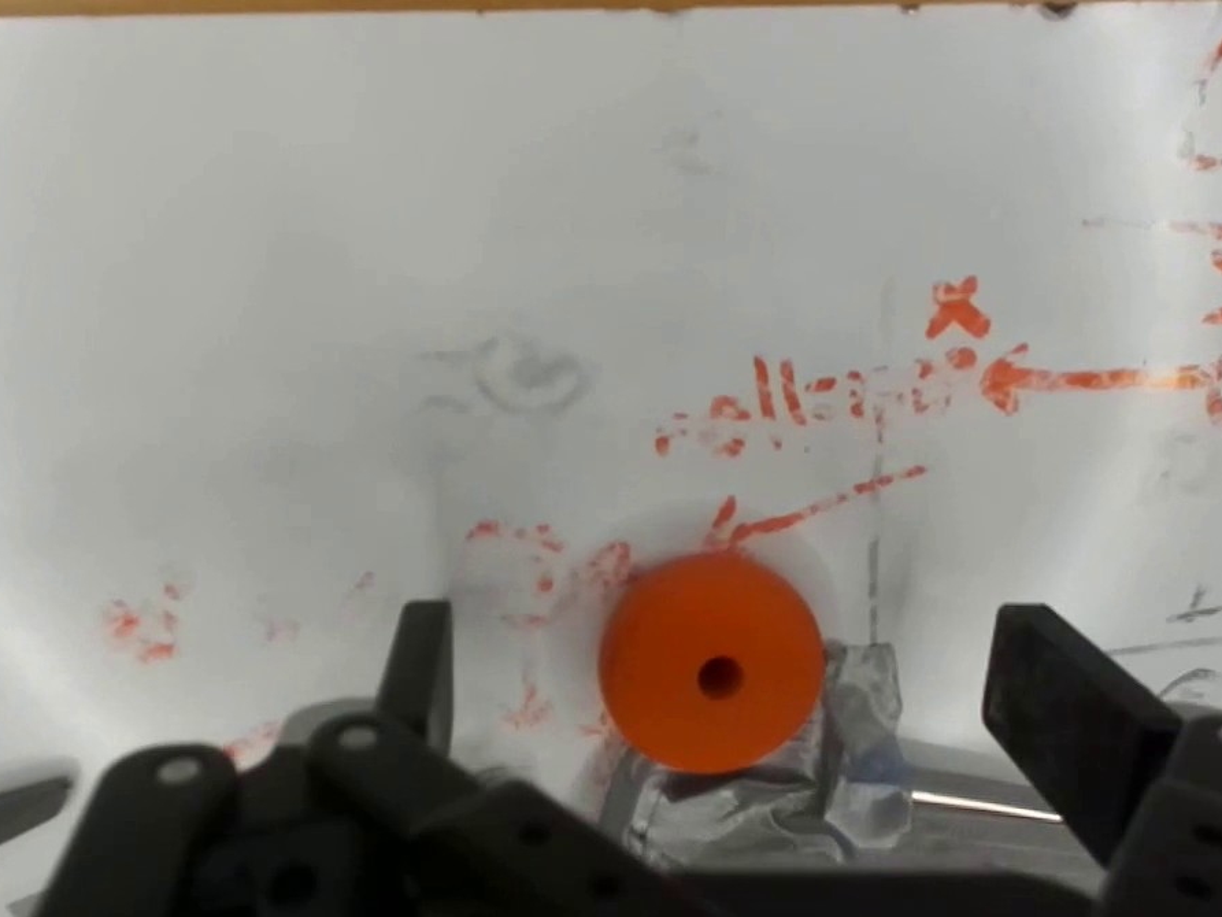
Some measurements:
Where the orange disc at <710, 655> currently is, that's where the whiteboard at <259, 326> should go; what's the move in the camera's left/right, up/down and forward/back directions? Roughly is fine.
Right by 7 cm, down by 5 cm and forward by 1 cm.

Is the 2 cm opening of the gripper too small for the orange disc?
Yep.

